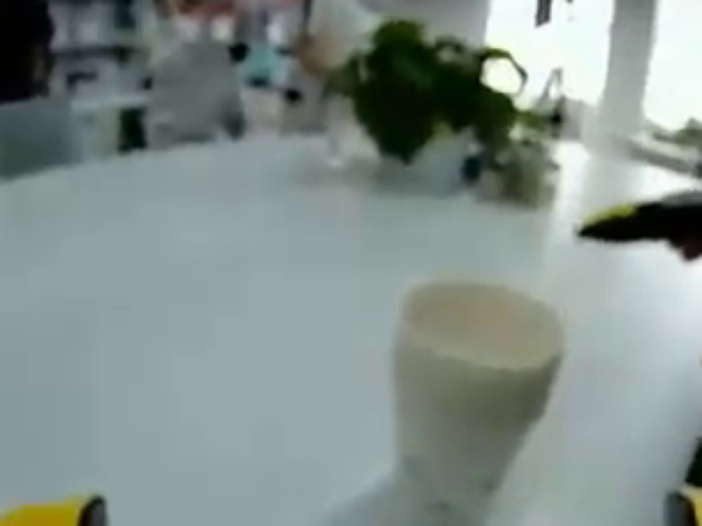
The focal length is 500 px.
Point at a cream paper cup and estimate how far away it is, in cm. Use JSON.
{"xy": [473, 402], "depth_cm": 18.1}
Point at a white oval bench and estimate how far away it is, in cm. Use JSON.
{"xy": [117, 348], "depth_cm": 35.5}
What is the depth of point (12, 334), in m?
0.351
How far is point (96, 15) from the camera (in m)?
3.834
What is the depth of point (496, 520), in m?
0.243
